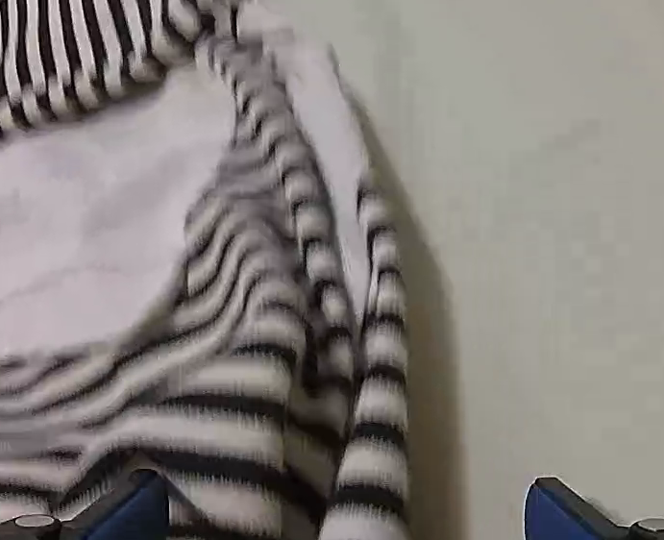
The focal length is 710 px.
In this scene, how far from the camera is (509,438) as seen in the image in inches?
6.77

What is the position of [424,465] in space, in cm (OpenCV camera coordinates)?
(2.3, 4.9, 17.8)

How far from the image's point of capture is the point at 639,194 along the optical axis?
0.194 meters

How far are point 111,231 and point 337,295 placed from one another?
12.0 cm

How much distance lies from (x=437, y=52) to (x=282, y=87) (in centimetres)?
6.2

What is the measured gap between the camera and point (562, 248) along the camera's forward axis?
19.5 centimetres

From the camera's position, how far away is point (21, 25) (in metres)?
0.400

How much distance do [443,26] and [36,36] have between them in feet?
0.806

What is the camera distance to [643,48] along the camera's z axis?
223mm

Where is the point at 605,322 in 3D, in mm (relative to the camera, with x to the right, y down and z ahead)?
(70, 13, 178)

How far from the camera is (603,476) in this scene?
157mm

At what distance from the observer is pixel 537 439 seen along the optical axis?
0.169m

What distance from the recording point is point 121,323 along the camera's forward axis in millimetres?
250

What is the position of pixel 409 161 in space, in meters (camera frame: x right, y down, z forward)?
(0.025, -0.035, 0.235)

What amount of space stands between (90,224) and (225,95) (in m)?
0.077

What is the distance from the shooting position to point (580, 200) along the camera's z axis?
201 millimetres

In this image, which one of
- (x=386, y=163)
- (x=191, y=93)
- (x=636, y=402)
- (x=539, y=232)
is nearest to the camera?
(x=636, y=402)

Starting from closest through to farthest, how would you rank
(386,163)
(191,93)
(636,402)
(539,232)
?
(636,402) < (539,232) < (386,163) < (191,93)

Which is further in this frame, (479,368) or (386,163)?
(386,163)

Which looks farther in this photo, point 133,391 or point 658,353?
point 133,391

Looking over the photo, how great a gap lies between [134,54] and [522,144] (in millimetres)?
203
